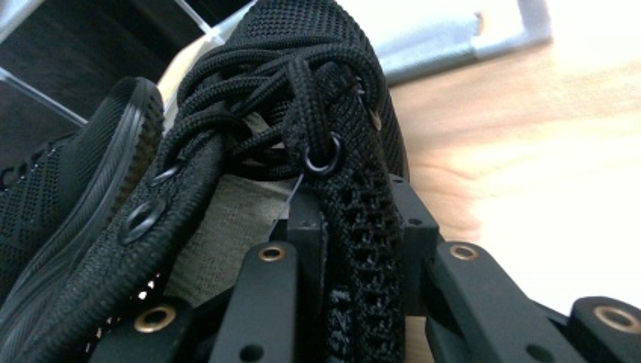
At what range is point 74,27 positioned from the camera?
1.15 m

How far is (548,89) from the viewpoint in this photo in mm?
150

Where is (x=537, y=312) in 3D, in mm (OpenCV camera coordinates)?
(38, 23, 57)

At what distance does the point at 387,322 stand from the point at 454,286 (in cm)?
1.7

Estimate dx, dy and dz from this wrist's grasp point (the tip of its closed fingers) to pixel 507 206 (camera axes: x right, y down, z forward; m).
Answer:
(0.069, 0.004, 0.024)

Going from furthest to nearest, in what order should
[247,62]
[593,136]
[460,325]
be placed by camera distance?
[593,136]
[247,62]
[460,325]

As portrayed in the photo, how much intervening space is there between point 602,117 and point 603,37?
44mm

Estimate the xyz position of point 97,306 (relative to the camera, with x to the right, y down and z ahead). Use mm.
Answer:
(-42, 24, 61)

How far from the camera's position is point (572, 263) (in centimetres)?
11.4

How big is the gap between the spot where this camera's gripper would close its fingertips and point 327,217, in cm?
3.3

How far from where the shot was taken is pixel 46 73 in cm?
109.6

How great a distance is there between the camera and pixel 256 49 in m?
0.11

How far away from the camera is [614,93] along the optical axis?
133mm

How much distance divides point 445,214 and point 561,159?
0.05 m

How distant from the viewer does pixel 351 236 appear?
0.08m

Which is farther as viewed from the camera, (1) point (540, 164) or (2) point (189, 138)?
(1) point (540, 164)

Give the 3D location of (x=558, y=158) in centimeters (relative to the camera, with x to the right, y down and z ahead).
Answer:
(9.7, -0.9, 13.3)

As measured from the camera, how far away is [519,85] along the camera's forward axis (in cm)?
16.0

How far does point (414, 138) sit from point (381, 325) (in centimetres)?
13.1

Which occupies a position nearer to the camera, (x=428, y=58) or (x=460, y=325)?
(x=460, y=325)

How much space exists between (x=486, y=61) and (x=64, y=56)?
4.624 feet

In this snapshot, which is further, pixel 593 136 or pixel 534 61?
pixel 534 61

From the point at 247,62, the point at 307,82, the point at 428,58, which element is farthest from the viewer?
the point at 428,58

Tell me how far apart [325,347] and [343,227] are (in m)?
0.03

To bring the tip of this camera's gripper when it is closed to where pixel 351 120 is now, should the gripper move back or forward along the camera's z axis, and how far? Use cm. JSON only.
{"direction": "back", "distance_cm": 2.8}

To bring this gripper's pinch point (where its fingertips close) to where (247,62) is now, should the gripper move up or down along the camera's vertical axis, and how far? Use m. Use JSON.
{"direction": "up", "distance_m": 0.044}

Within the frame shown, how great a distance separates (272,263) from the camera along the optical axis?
0.07 metres
